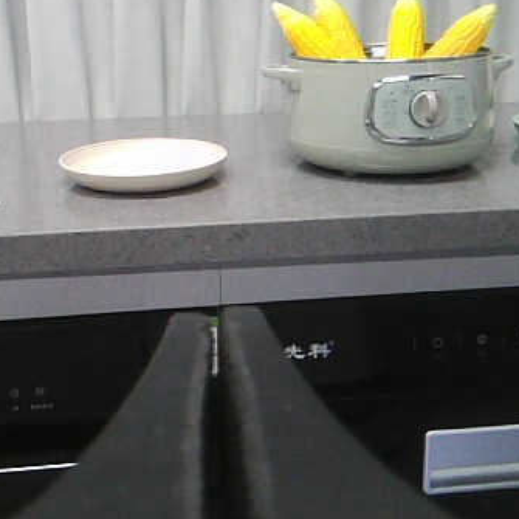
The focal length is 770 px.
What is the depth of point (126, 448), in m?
0.081
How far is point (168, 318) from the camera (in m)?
0.761
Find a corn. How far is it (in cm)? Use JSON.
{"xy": [406, 27], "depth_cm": 98.9}
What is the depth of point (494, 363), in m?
0.807
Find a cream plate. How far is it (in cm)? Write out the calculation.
Position in the image: (90, 169)
Edges: (61, 164), (220, 164)
Size in pixels = 220 − 61 = 159 px
Actual size ≈ 17.9 cm
Distance = focal length × actual size ÷ size in pixels = 770 × 17.9 ÷ 159 = 86.7 cm
